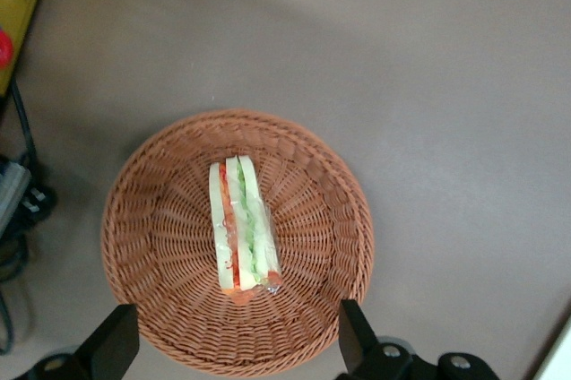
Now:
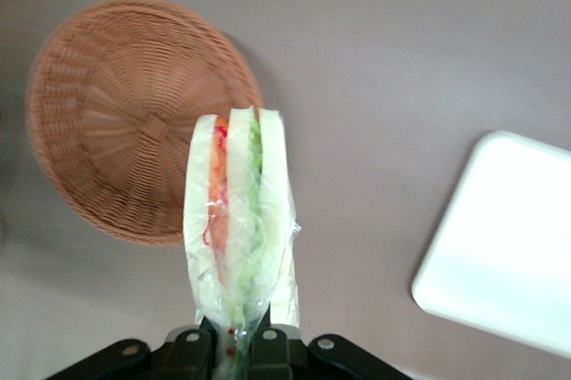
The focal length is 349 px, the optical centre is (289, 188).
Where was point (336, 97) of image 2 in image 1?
[439, 229]
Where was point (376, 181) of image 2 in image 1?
[469, 321]
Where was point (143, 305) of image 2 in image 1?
out of view
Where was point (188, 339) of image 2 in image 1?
on the gripper
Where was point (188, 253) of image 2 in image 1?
moved
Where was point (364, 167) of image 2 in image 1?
[458, 305]
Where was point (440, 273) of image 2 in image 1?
out of view
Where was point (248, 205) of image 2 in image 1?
moved
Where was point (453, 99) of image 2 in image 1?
[561, 246]
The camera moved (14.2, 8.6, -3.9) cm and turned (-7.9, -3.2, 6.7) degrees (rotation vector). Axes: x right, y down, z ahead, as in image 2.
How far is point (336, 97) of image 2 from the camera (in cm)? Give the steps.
Same point in image 1: (439, 229)
Lens distortion: small
Corrected for the turn = (439, 229) rotated by (7.9, 3.2, -6.7) degrees = (463, 162)
Shift in x = 463 - 336 = 127 px
Pixels from centre = 463 - 289 = 174 px
Depth = (focal length * move right - pixels from centre * move ahead) / shift = (349 * 14.2 - 174 * (-3.9)) / 127 = (4955.8 - (-678.6)) / 127 = 5634.4 / 127 = 44.4 cm
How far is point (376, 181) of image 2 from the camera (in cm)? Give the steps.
Same point in image 1: (469, 321)
Lens distortion: small
Corrected for the turn = (469, 321) rotated by (7.9, 3.2, -6.7) degrees = (499, 249)
Shift in x = 499 - 376 = 123 px
Pixels from centre = 499 - 289 = 210 px
Depth = (focal length * move right - pixels from centre * move ahead) / shift = (349 * 14.2 - 210 * (-3.9)) / 123 = (4955.8 - (-819)) / 123 = 5774.8 / 123 = 46.9 cm
